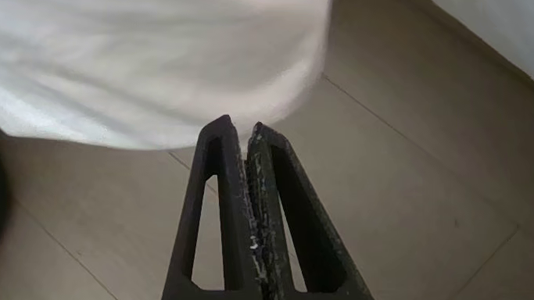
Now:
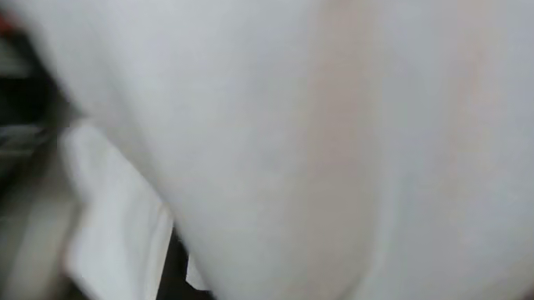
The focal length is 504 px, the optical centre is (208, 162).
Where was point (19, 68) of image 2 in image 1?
out of view
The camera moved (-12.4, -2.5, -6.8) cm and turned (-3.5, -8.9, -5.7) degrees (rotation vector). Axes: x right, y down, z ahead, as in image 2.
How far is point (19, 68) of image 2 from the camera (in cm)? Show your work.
In image 1: out of view, so can't triangulate
Estimated depth ~ 62.8 cm
